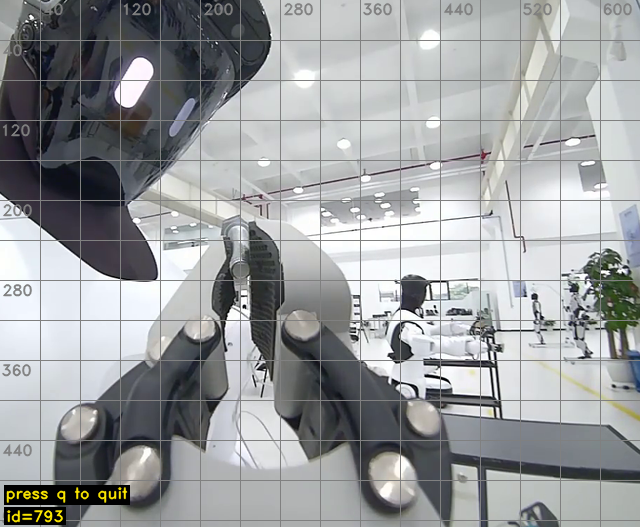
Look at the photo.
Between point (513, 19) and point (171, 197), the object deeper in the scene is point (171, 197).
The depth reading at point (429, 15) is 3.97 m.
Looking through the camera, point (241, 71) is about 0.28 m away.
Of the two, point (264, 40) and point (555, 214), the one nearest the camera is point (264, 40).
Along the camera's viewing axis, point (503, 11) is 4.02 m out.
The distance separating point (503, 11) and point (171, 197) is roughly 5.92 m.
